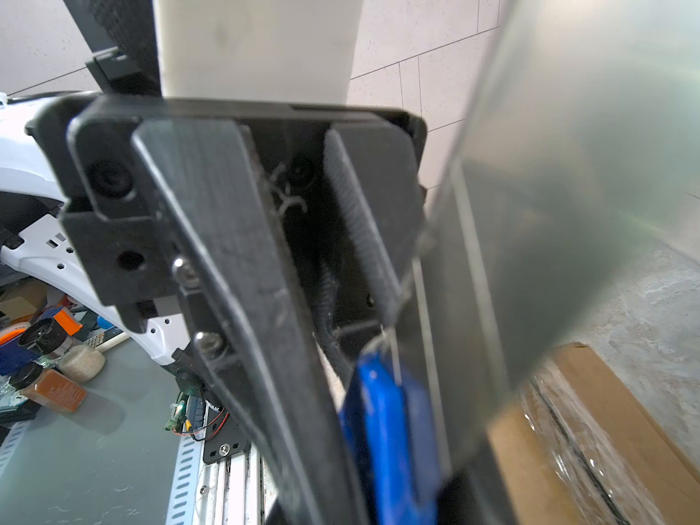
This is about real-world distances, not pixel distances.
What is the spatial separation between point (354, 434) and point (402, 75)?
650 millimetres

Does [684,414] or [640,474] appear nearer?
[640,474]

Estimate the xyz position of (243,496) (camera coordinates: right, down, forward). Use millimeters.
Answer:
(-142, 292, 367)

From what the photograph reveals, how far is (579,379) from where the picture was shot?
0.24m

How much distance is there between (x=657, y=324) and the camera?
425 mm

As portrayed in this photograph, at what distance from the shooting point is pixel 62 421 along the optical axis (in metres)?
0.51

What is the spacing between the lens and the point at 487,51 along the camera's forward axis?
1.966 ft

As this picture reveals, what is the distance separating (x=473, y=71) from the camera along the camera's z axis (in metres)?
0.61

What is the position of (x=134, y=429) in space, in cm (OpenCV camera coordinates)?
(-36.6, 26.6, 47.0)

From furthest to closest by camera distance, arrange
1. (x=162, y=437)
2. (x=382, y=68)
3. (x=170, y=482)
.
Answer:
(x=382, y=68), (x=162, y=437), (x=170, y=482)

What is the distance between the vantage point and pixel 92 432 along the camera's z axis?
0.48m

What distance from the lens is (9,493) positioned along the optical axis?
1.416ft

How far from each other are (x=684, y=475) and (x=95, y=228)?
1.080 ft

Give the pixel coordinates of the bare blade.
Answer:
(593, 190)

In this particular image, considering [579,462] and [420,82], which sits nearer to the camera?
[579,462]

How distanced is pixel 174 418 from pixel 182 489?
9.6 centimetres

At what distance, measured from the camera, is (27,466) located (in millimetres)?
460

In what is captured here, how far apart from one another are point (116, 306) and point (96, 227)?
0.02 m
